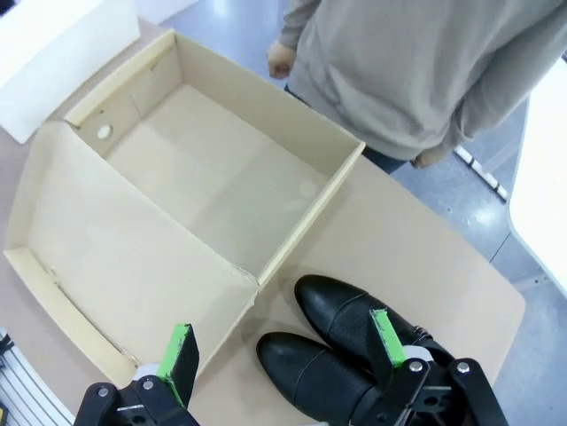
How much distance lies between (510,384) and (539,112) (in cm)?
137.2

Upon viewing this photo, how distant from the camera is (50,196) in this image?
358 mm

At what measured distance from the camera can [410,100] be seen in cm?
46.9

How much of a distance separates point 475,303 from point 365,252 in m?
0.216

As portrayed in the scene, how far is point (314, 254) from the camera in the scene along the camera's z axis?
447 millimetres

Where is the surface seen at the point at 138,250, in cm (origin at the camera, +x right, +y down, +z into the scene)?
(-15.5, 3.1, 32.4)

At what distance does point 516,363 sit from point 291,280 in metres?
1.615

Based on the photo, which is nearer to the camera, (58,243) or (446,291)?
(58,243)

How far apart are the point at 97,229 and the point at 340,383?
337mm

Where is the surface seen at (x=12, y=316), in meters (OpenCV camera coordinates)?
(-0.421, 0.148, 0.360)

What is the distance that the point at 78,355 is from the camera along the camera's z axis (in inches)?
14.27

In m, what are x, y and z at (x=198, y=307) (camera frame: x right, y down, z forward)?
(-0.085, 0.087, 0.310)

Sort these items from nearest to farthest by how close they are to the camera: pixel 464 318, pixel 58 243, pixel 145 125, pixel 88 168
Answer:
pixel 88 168
pixel 58 243
pixel 464 318
pixel 145 125

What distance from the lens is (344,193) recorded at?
482 mm

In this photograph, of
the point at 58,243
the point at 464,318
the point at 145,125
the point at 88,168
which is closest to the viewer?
the point at 88,168

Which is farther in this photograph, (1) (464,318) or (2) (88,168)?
(1) (464,318)

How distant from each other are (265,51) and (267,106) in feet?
5.554

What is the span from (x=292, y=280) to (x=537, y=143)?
2.278 feet

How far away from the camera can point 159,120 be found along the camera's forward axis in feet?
1.601

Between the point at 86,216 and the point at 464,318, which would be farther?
the point at 464,318

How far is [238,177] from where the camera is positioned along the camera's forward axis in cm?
47.1

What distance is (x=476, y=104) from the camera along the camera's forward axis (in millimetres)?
454

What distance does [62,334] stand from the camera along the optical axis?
0.368 m
